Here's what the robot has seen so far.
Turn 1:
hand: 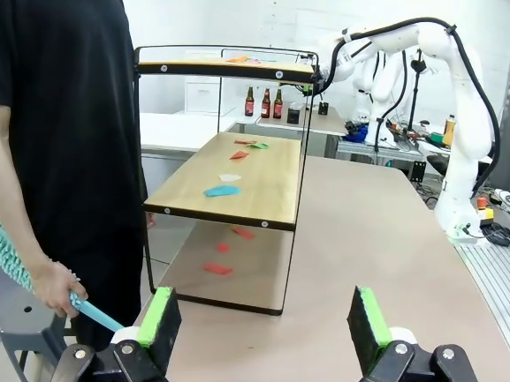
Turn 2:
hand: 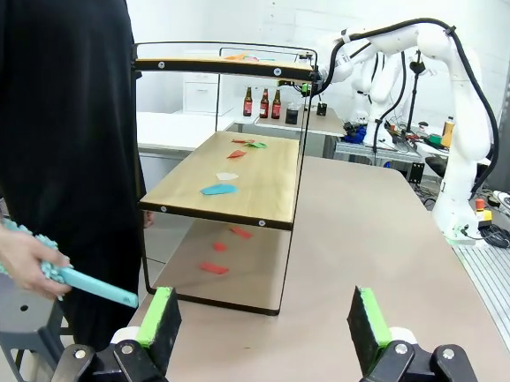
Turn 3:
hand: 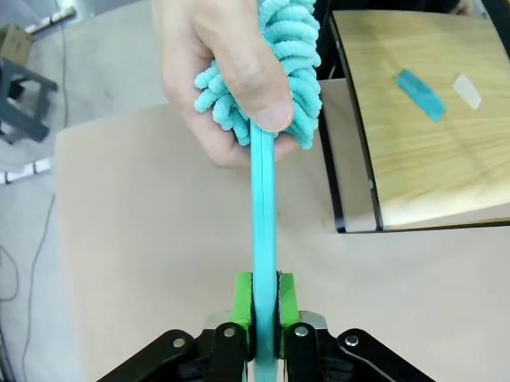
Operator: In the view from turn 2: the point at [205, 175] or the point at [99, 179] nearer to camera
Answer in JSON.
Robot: {"answer": "point at [205, 175]"}
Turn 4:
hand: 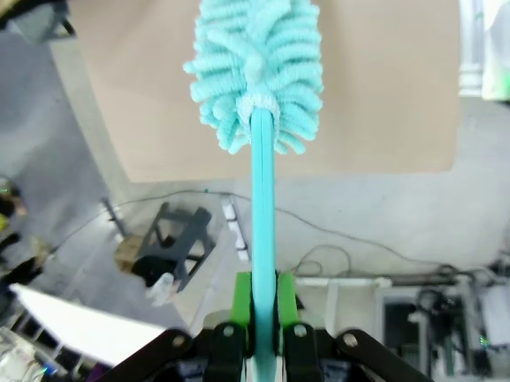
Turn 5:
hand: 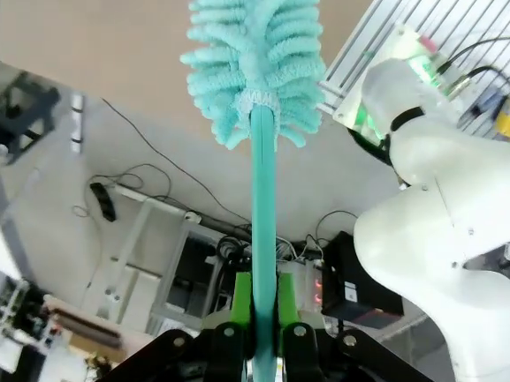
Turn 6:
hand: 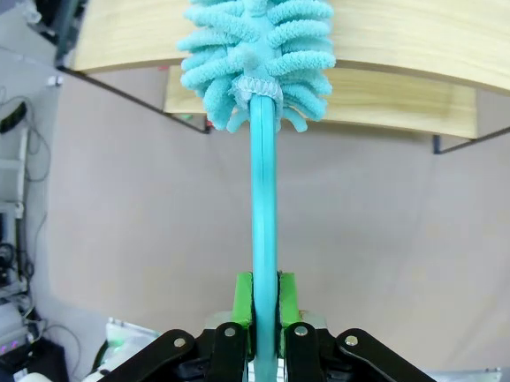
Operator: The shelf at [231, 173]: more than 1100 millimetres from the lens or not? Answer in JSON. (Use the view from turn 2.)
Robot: {"answer": false}
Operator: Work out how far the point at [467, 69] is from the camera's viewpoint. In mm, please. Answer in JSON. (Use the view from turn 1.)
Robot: {"answer_mm": 732}
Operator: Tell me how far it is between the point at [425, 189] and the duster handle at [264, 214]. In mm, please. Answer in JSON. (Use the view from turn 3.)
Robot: {"answer_mm": 165}
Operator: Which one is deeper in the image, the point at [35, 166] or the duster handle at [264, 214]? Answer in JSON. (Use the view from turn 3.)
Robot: {"answer": "point at [35, 166]"}
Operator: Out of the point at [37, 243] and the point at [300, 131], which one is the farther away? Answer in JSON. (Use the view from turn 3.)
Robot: {"answer": "point at [37, 243]"}
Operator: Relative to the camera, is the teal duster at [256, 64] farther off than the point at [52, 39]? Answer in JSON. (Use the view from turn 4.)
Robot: {"answer": false}
